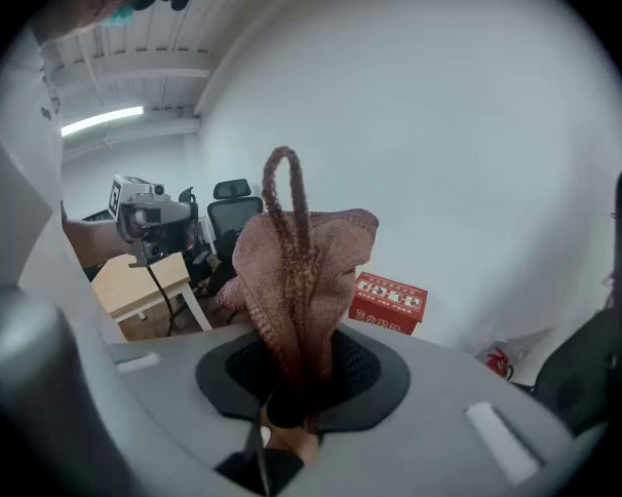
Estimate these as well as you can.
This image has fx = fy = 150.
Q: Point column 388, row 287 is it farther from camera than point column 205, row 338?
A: Yes.
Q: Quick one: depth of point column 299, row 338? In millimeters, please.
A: Approx. 81 millimetres.
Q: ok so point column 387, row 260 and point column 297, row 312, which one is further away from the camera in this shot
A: Point column 387, row 260.
